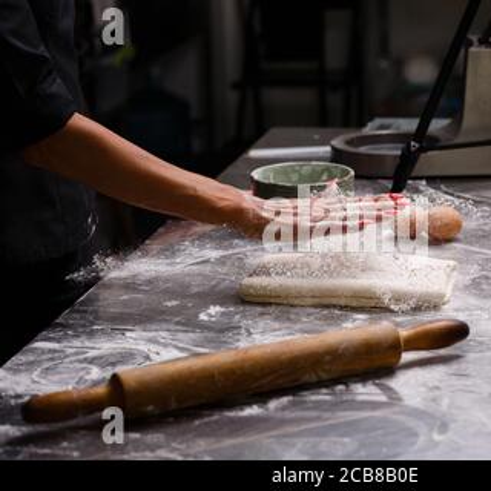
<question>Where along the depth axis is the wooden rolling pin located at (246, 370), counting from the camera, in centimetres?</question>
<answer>approx. 160.3 cm</answer>
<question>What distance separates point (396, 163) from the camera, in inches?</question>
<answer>approx. 96.2 in</answer>
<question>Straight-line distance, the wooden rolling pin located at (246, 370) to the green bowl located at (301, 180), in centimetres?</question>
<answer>approx. 62.8 cm</answer>
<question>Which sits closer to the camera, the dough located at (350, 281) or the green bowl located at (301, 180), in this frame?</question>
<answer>the dough</answer>
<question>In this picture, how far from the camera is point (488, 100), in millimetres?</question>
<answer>approx. 2478 mm</answer>
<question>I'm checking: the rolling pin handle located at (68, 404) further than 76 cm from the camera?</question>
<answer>yep</answer>
